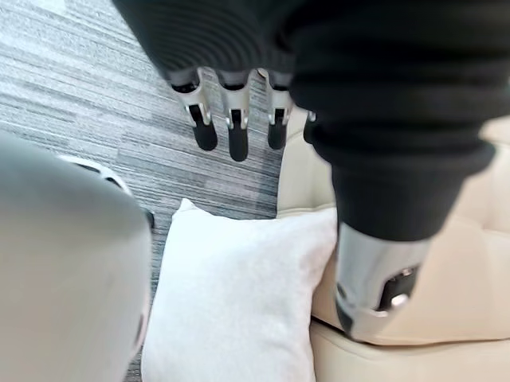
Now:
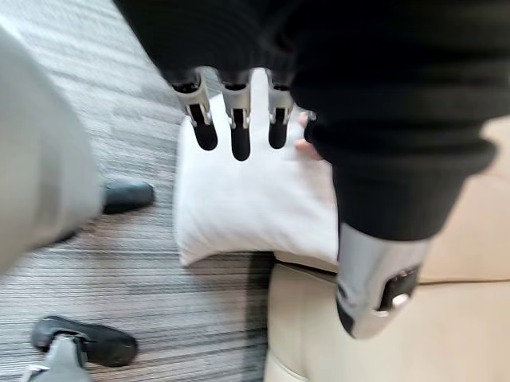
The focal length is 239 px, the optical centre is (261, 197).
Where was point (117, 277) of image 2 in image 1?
hidden
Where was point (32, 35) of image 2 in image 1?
[48, 60]
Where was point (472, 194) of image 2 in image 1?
[475, 252]
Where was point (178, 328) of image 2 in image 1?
hidden
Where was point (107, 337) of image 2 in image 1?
hidden
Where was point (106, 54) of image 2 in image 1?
[120, 81]
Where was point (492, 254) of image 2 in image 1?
[492, 313]
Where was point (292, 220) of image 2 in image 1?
[287, 273]
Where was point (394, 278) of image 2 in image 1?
on the gripper
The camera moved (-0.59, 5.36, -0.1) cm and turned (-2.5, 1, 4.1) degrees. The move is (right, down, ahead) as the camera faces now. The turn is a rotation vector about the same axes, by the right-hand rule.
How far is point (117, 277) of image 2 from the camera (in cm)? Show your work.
Same point in image 1: hidden, so can't triangulate
Depth ≈ 48.8 cm
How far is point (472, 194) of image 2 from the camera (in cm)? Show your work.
Same point in image 1: (475, 252)
Lens distortion: small
With the camera's turn undone = (475, 252) rotated by (2.5, -1, -4.1) degrees = (469, 226)
Parallax in y = 226 − 194 = 32 px
Pixels from centre = 226 − 197 = 29 px
Depth = (focal length × move down − pixels from centre × move ahead) ÷ parallax = (239 × 5.36 − 29 × (-0.1)) ÷ 32 = (1281.04 − (-2.9)) ÷ 32 = 1283.94 ÷ 32 = 40.1 cm
